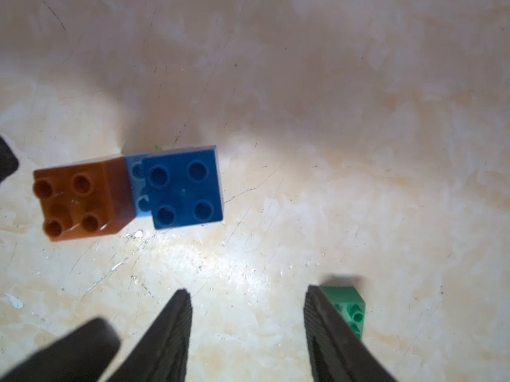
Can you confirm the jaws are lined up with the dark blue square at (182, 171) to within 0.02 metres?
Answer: nope
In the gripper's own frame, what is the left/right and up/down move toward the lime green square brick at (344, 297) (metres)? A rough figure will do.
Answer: The gripper should go 0.08 metres to the right and 0.08 metres down.
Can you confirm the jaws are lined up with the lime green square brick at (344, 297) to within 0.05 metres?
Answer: nope
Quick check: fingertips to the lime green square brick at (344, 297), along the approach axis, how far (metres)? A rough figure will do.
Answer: Something like 0.07 metres.
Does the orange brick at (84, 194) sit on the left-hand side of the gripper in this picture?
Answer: yep
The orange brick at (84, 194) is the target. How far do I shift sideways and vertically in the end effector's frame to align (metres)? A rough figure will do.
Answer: To line the gripper up with the orange brick at (84, 194) in its own frame, it should move 0.07 metres to the left and 0.04 metres up.
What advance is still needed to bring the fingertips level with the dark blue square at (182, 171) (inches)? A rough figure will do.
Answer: I'd say 1 inch.
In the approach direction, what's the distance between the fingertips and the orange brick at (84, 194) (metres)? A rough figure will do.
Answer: 0.02 metres along the approach axis.
